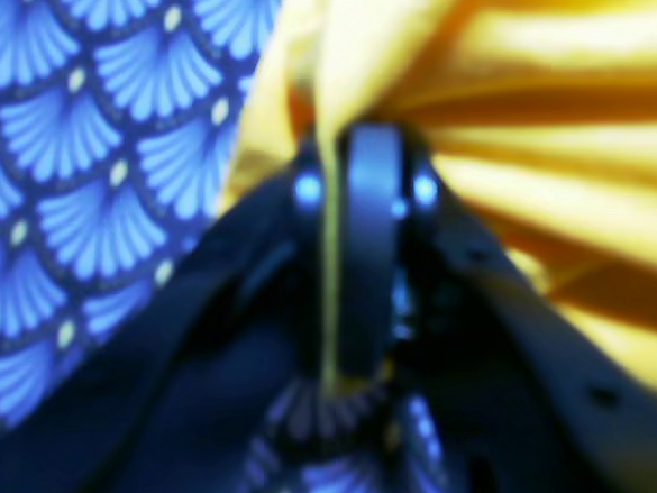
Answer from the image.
closest to cam between pixel (x=206, y=28) and pixel (x=193, y=310)? Answer: pixel (x=193, y=310)
Which has more distance from the camera: pixel (x=158, y=393) or pixel (x=29, y=99)? Answer: pixel (x=29, y=99)
With pixel (x=492, y=446) as zero, what's the depth of pixel (x=213, y=49) (cm)? Answer: 7
Pixel (x=142, y=93) — depth (cm)? Answer: 15
Distance from pixel (x=158, y=393) to pixel (x=492, y=446) (cm)? Answer: 4
How far is pixel (x=213, y=49) from pixel (x=142, y=93) (cm)? Answer: 2
how far away is pixel (x=29, y=99) from pixel (x=206, y=28)
Give it in cm. Answer: 5
